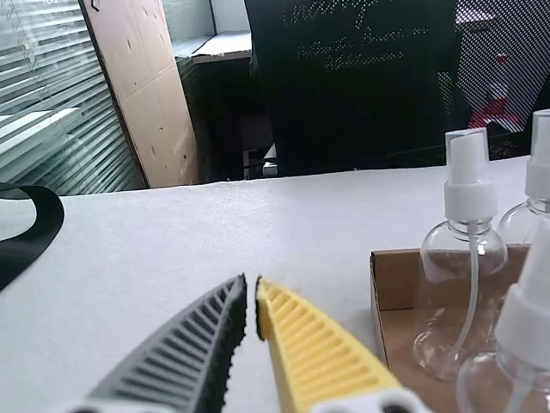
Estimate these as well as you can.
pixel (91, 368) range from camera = 29.1 cm
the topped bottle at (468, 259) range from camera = 18.6 cm
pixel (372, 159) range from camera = 65.3 cm
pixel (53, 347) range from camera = 31.2 cm
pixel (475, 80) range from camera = 60.8 cm
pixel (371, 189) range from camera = 46.6 cm
